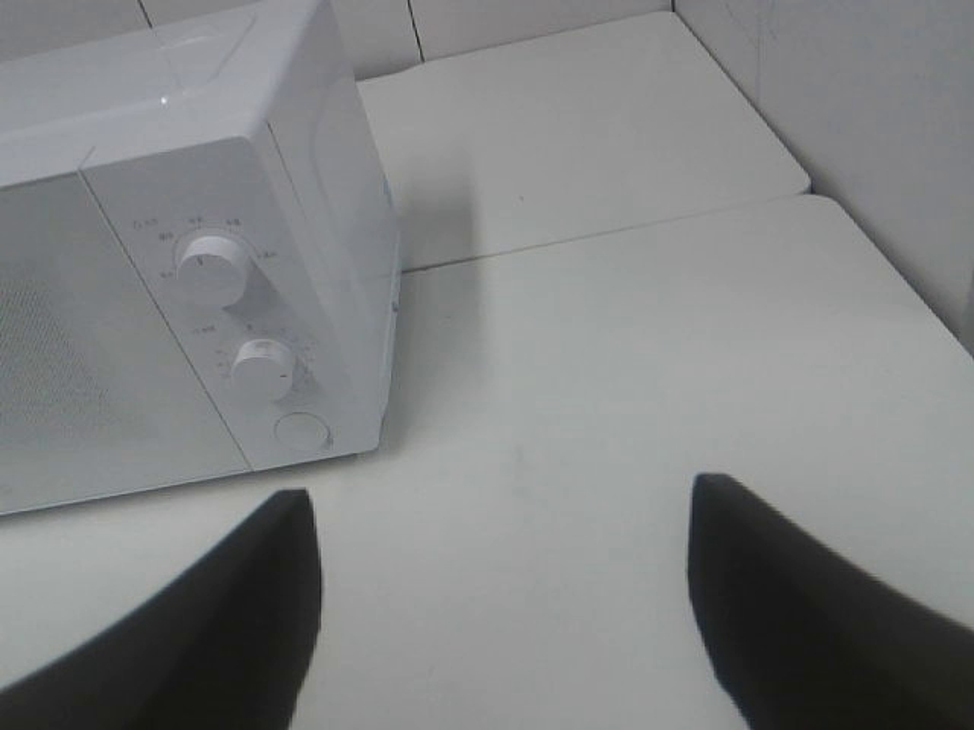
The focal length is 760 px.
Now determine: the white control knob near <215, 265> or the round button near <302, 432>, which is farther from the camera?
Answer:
round button
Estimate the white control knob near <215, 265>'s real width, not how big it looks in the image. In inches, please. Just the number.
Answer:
1.4
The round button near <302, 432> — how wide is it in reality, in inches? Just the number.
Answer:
1.3
